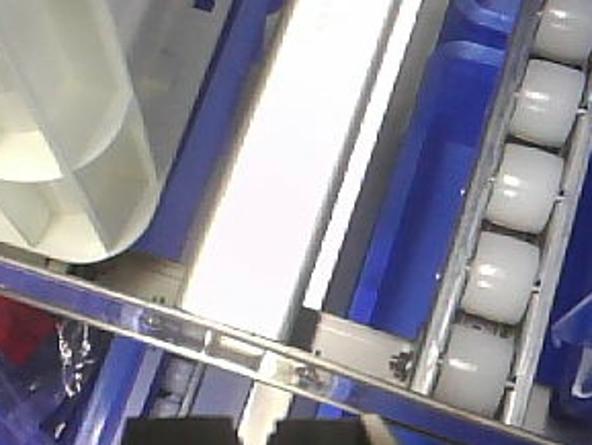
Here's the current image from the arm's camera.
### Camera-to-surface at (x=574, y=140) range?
About 38.8 cm

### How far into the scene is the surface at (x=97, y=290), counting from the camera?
About 35.3 cm

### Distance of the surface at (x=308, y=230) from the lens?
About 36.3 cm

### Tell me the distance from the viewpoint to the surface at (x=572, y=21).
About 40.2 cm

